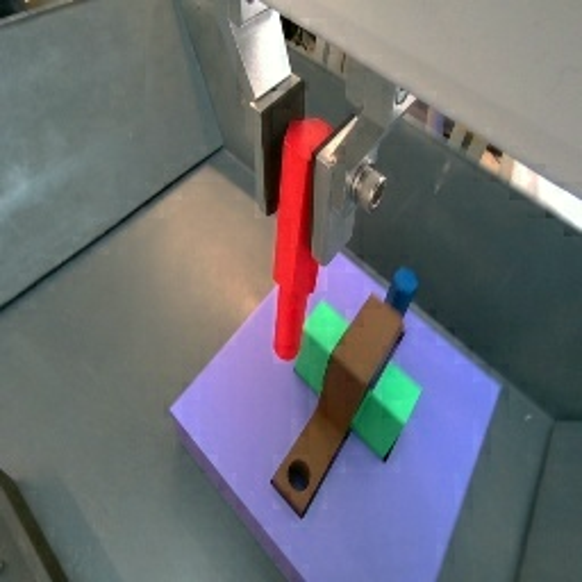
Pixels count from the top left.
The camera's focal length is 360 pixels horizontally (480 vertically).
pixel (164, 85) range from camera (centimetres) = 53
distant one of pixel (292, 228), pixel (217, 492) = pixel (217, 492)
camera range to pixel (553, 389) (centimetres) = 39
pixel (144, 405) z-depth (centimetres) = 37
